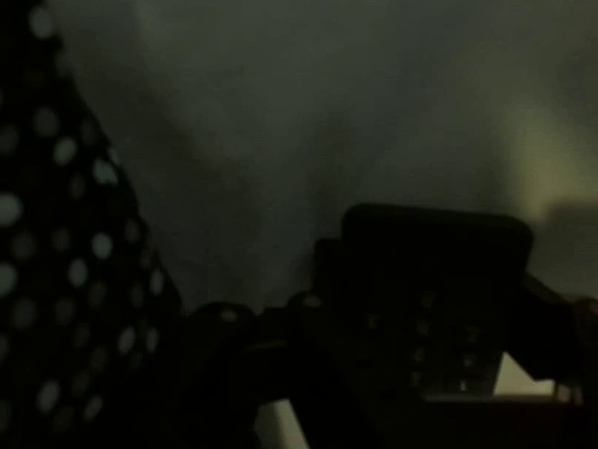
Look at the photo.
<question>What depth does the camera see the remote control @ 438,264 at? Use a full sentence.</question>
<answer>The distance from the camera to the remote control @ 438,264 is 148 mm.</answer>
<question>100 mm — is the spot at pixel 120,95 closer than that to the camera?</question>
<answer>no</answer>
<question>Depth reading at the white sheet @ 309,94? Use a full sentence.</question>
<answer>From where the picture was taken, the white sheet @ 309,94 is about 150 mm away.</answer>
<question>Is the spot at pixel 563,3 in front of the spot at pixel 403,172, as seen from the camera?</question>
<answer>yes</answer>
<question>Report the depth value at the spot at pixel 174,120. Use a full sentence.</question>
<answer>The spot at pixel 174,120 is at a depth of 156 mm.</answer>
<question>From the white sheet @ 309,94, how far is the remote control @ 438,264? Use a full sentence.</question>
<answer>The actual distance between the white sheet @ 309,94 and the remote control @ 438,264 is close to 59 mm.</answer>
